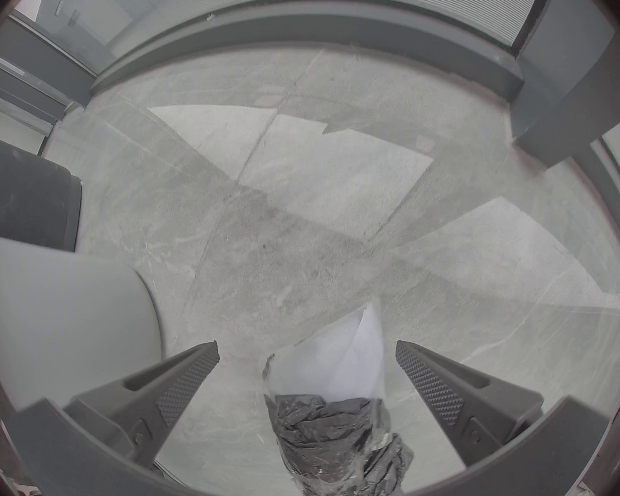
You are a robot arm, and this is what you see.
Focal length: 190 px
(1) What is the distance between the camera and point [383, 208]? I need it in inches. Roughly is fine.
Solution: I'd say 6 in.
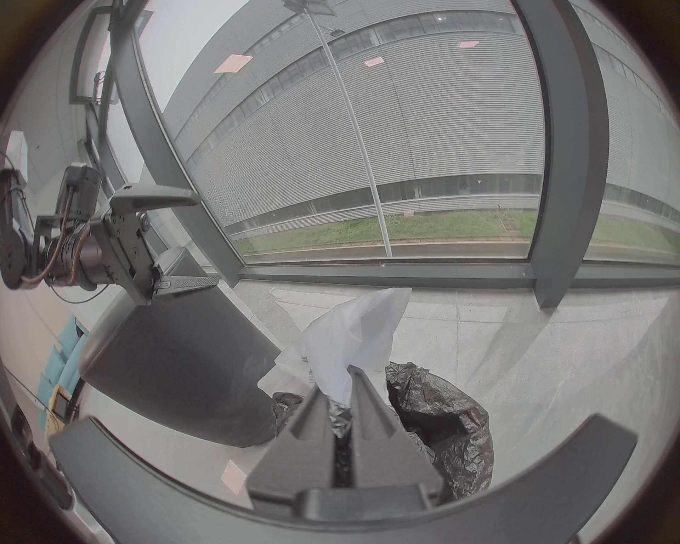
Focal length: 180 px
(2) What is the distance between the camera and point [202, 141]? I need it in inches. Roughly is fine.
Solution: I'd say 24 in.
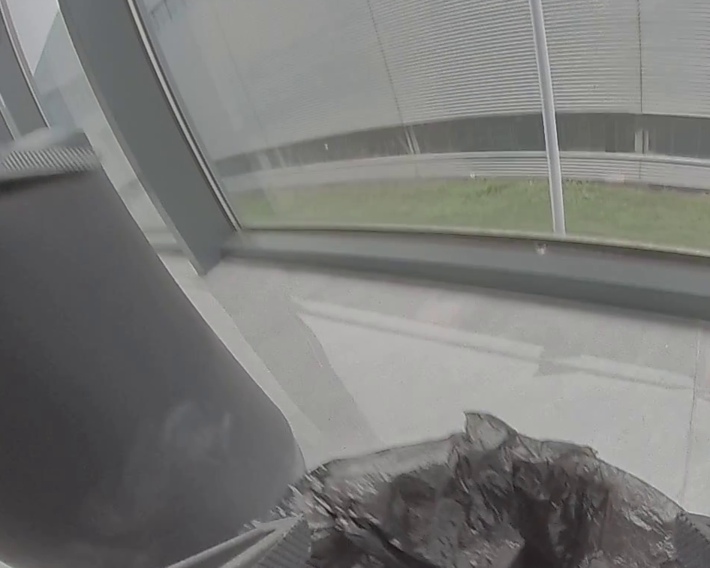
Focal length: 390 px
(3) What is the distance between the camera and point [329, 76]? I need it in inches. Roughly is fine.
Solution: I'd say 27 in.
